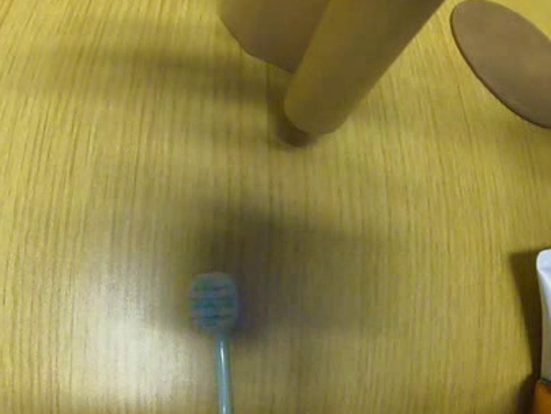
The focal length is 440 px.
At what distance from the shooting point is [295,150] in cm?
16.4

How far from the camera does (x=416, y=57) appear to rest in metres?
0.193

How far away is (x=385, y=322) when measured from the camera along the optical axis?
0.154 meters

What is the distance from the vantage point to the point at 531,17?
0.792 ft

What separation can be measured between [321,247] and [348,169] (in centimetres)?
3.7

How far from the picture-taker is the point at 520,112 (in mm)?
204

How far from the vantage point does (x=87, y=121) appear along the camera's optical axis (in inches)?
5.91

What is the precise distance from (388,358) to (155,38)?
0.170 meters

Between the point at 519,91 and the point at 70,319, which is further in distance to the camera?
the point at 519,91

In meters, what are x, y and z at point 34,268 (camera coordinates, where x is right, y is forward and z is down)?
(-0.083, 0.133, 0.022)

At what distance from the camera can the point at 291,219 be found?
156 mm

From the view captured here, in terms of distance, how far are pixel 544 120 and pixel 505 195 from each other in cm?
7.3

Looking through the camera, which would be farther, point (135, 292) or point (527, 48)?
point (527, 48)

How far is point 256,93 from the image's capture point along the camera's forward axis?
16.8cm

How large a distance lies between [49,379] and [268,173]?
115mm

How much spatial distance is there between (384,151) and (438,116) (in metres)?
0.039

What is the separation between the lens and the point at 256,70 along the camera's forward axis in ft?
0.563

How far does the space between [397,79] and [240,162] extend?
0.291 feet

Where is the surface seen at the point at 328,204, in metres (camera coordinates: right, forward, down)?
(0.020, 0.161, -0.001)

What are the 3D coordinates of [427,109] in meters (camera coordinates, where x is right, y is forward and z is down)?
(0.069, 0.185, -0.051)

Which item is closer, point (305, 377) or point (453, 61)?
point (305, 377)
